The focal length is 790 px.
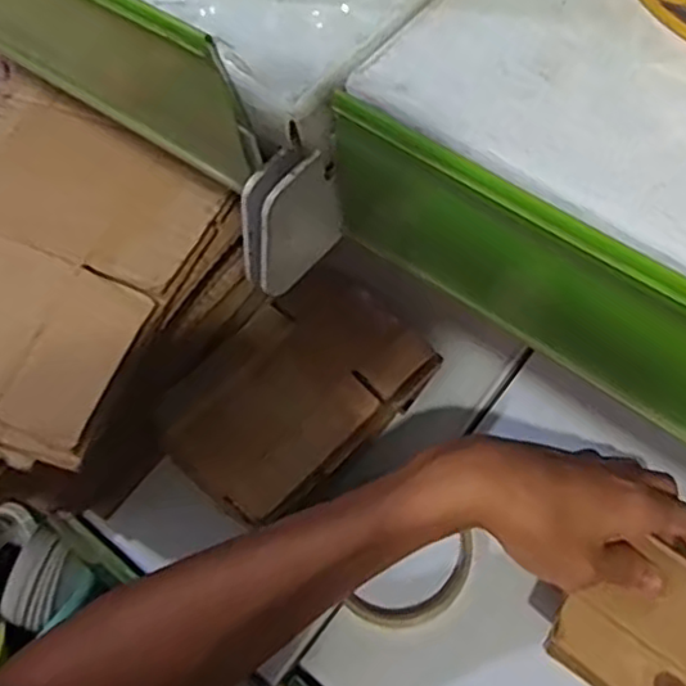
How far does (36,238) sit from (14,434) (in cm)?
9.6

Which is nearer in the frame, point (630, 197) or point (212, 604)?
point (630, 197)

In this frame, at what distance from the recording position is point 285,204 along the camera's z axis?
17.4 cm

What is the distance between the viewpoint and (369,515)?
0.374 meters

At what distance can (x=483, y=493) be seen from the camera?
1.206 feet

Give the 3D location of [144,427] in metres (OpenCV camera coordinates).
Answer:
(-0.110, 0.046, 0.463)

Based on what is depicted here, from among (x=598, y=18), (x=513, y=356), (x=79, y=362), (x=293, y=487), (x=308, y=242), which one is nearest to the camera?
(x=598, y=18)

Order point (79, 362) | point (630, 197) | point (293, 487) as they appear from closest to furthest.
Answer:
point (630, 197)
point (79, 362)
point (293, 487)

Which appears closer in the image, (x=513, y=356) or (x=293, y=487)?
(x=293, y=487)

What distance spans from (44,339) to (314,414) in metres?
0.148

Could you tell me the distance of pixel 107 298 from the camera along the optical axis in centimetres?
38.0

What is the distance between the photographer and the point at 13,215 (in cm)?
41.2

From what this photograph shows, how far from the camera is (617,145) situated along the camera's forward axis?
15.3 cm

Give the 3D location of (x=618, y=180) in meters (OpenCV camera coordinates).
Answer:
(0.055, -0.032, 0.150)

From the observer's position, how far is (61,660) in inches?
14.87

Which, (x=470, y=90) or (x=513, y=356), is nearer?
(x=470, y=90)

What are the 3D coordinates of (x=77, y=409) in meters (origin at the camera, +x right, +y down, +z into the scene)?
(-0.116, 0.028, 0.366)

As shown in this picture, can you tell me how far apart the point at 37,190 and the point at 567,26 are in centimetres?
32.3

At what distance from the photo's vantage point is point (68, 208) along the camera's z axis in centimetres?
40.9

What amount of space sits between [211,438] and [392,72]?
12.71 inches

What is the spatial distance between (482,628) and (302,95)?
366 mm

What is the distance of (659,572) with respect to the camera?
0.398m

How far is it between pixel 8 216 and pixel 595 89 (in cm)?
33.6
